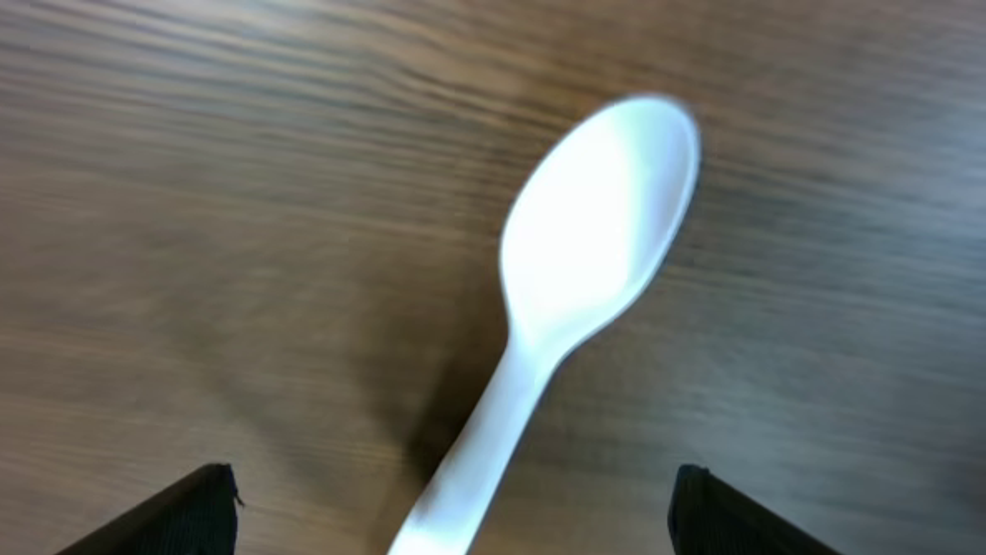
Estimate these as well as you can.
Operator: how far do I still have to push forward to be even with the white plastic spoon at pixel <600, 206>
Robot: 3.8 cm
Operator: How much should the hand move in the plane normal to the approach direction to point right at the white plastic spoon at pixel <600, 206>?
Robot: right by 3.1 cm, up by 4.1 cm
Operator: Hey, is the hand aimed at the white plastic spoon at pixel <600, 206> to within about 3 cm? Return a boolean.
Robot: false
